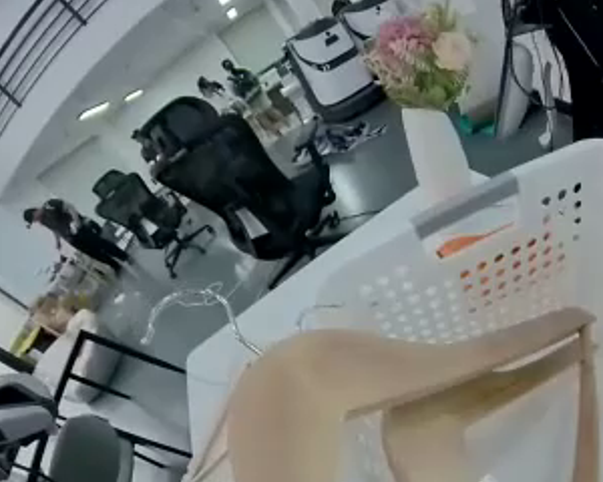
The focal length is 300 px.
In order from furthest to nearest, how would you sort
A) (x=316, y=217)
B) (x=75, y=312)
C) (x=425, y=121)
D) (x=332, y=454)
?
(x=75, y=312) > (x=316, y=217) > (x=425, y=121) > (x=332, y=454)

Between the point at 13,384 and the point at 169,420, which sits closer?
the point at 13,384

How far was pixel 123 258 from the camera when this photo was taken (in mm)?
4258

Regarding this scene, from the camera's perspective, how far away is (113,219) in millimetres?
2491

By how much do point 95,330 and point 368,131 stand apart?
2.978m

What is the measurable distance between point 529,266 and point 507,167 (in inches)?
71.84

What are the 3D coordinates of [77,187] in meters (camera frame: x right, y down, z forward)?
(-3.550, -1.073, 4.421)

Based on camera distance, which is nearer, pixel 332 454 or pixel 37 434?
pixel 332 454

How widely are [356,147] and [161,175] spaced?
197.3cm

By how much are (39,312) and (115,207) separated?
8.834 ft

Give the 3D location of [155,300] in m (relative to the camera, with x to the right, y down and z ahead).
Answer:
(-1.448, 0.528, 2.809)

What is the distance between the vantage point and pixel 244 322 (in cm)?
58.5

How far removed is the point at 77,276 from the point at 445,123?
16.910 feet

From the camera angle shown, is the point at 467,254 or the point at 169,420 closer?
the point at 467,254

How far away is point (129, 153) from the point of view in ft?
15.114

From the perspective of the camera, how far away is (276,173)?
1290 millimetres

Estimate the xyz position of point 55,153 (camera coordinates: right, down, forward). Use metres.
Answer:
(-3.821, -1.655, 4.225)

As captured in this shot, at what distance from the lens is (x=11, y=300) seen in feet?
11.624

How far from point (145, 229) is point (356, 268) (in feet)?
9.248

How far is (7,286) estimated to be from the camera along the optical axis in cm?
349.7

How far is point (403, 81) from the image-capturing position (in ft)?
1.147

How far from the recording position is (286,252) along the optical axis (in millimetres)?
1490

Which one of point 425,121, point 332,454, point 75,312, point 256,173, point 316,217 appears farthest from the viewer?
point 75,312
